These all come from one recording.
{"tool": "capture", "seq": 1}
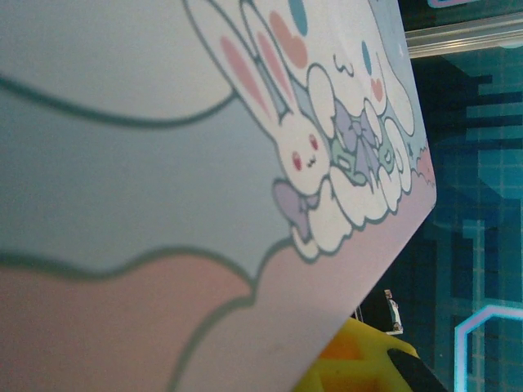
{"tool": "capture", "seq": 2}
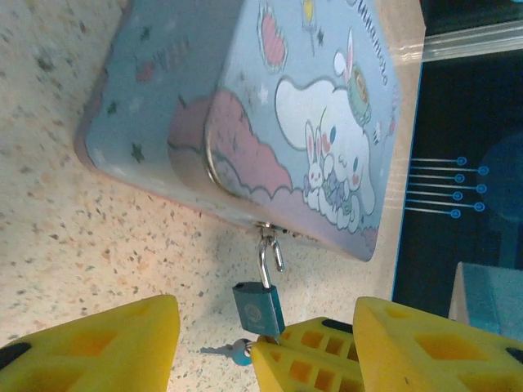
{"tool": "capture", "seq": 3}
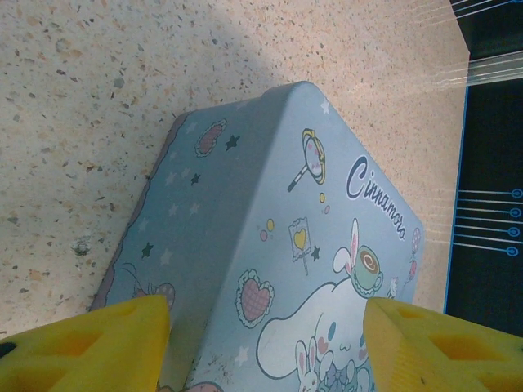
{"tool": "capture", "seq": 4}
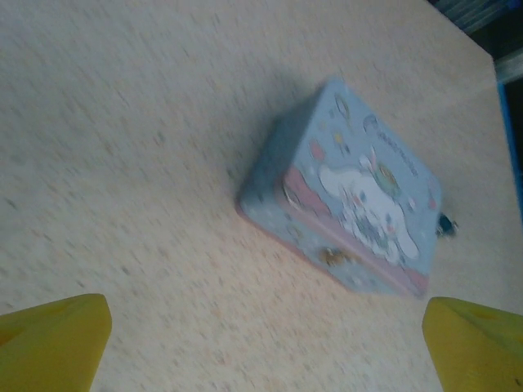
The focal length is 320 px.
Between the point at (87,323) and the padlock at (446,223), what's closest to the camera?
The point at (87,323)

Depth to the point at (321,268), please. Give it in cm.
30.4 centimetres

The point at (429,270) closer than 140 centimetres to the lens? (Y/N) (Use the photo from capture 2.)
Y

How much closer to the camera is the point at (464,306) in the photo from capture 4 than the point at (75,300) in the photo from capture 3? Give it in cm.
5.0 centimetres

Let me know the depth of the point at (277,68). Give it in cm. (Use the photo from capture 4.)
33.9 centimetres

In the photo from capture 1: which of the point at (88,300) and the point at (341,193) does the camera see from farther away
The point at (341,193)

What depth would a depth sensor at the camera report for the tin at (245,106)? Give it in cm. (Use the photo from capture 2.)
9.0 centimetres

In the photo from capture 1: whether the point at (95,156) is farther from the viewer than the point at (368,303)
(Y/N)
N

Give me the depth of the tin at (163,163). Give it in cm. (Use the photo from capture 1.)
4.1 centimetres

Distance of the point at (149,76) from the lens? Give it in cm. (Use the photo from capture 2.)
10.3 centimetres

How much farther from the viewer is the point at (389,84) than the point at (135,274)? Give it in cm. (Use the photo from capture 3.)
22.8 centimetres

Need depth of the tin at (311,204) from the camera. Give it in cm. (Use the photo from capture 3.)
11.8 centimetres

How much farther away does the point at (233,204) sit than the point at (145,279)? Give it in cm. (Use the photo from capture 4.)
5.1 centimetres

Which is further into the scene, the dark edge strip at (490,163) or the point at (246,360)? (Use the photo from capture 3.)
The dark edge strip at (490,163)

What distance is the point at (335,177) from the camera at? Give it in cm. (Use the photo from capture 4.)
24.4 centimetres

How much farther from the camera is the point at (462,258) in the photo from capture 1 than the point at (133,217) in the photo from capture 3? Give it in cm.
42.4 centimetres

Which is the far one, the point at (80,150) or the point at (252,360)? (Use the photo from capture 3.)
The point at (80,150)

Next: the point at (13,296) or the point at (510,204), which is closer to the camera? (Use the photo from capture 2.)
The point at (13,296)

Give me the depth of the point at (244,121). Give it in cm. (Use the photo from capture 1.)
5.3 centimetres

